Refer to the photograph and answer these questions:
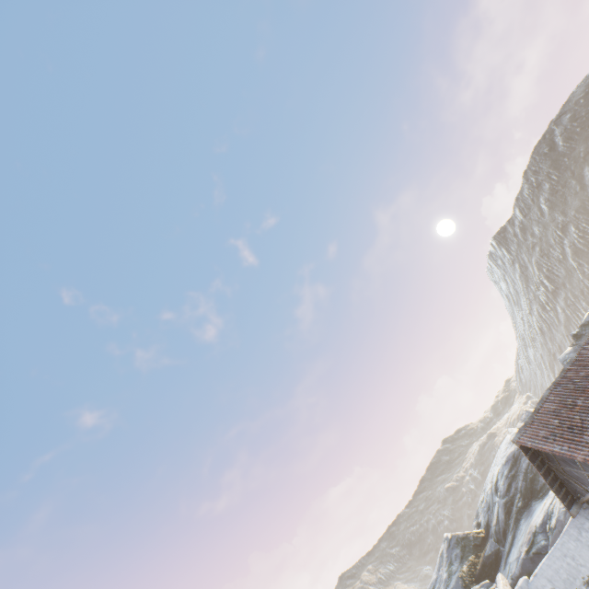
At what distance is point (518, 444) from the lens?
521 inches

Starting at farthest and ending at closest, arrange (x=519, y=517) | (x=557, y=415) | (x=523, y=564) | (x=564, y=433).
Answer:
(x=519, y=517) > (x=523, y=564) > (x=557, y=415) > (x=564, y=433)

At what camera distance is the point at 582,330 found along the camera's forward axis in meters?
28.4

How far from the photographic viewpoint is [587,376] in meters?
13.7

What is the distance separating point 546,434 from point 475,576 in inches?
784

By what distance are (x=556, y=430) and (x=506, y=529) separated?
18.7m

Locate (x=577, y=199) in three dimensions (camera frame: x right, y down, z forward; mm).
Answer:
(75013, -25248, 78062)

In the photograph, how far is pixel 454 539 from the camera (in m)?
26.5

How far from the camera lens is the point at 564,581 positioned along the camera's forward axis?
12.5m

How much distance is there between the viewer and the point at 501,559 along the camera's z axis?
23.3 metres

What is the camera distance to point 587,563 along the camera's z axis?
12586mm

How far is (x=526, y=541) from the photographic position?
19.7 metres

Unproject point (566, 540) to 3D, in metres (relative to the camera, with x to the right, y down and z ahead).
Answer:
(12.19, 11.03, 13.20)

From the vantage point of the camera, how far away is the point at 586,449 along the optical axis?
11.0 meters

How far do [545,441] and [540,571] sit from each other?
19.8 feet

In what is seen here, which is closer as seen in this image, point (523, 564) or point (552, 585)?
point (552, 585)

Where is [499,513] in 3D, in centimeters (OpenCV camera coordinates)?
(1752, 1871, 2520)

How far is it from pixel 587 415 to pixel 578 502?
187 inches

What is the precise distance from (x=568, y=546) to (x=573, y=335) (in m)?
23.0

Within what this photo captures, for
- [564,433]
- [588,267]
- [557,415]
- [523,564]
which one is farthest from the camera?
[588,267]

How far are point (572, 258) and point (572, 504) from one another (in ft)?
304

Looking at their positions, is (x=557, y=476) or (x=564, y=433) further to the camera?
(x=557, y=476)

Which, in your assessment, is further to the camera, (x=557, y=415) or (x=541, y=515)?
(x=541, y=515)
